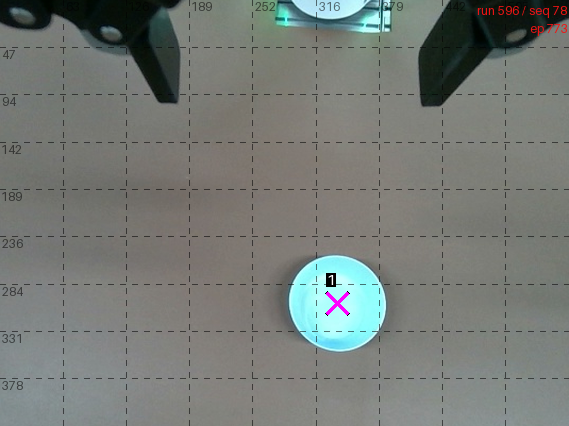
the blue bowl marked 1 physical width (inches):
4.8
